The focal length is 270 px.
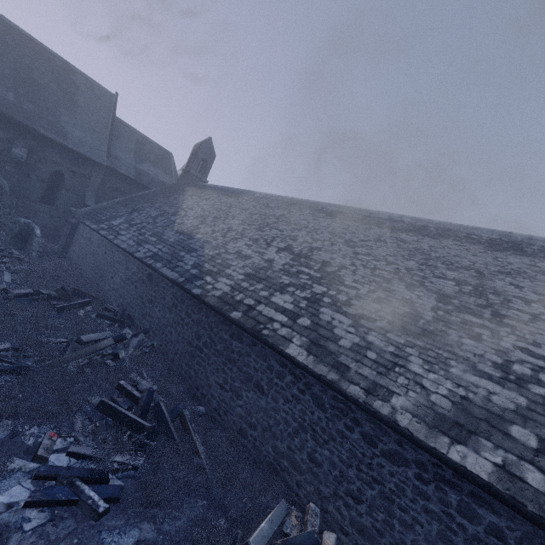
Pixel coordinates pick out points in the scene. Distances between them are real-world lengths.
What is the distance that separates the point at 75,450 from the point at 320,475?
182 inches

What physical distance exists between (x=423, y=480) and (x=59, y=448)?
6.37 meters

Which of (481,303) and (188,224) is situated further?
(188,224)

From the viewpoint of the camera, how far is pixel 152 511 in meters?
4.32

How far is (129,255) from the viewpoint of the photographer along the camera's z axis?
42.7 ft

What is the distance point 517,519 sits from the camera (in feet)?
12.5

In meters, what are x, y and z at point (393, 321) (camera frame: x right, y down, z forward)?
(3.08, 1.24, 6.91)

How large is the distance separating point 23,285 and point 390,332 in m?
13.8

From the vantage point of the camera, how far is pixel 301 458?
5.78 meters

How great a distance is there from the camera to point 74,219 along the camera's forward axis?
18766 millimetres

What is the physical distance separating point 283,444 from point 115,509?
10.7 ft

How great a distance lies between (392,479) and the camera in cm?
475

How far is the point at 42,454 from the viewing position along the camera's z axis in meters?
4.62

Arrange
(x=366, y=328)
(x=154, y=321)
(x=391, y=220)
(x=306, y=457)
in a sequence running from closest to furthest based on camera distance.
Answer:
(x=306, y=457) → (x=366, y=328) → (x=154, y=321) → (x=391, y=220)

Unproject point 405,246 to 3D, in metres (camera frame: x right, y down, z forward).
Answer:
(5.02, -0.98, 10.27)

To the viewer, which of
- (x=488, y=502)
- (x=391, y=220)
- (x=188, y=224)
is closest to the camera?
(x=488, y=502)

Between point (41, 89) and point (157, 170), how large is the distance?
29.5ft

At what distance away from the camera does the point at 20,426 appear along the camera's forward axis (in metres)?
4.98

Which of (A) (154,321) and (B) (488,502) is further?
(A) (154,321)

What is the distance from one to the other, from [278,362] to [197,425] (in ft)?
8.30

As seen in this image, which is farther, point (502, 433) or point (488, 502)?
point (502, 433)

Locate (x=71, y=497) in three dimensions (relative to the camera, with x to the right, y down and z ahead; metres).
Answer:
(-3.04, 3.40, 4.12)

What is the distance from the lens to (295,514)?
5.11 metres
